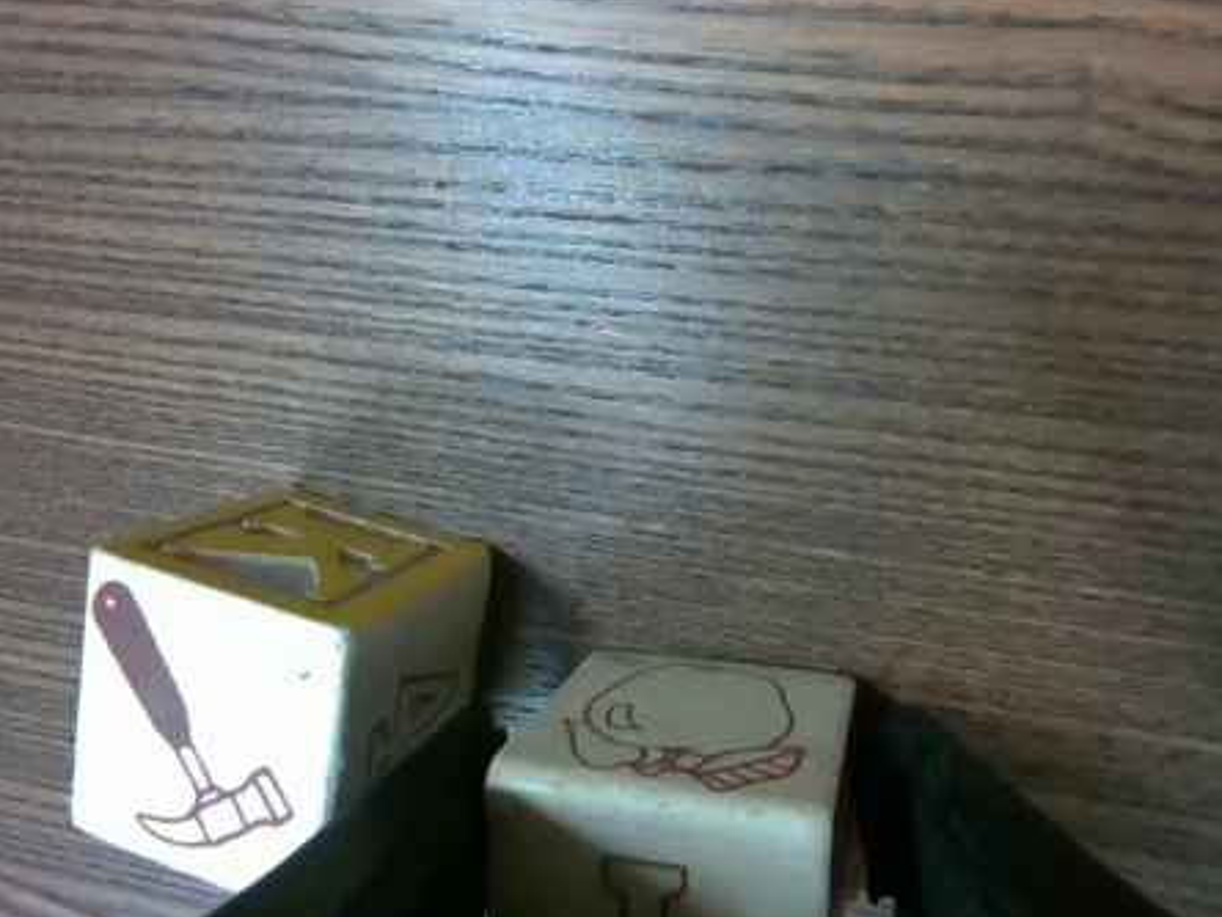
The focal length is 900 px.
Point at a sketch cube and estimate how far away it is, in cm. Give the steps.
Pixel: (672, 780)
Opposite edges: (485, 790), (849, 790)
Apparent size = 849 - 485 = 364 px
Real size ≈ 3.1 cm
Depth = focal length × real size / apparent size = 900 × 3.1 / 364 = 7.7 cm
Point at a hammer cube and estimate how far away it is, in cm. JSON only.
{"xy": [276, 709], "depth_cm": 8.2}
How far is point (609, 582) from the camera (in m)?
0.10
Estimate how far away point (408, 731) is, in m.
0.10
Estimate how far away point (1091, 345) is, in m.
0.09
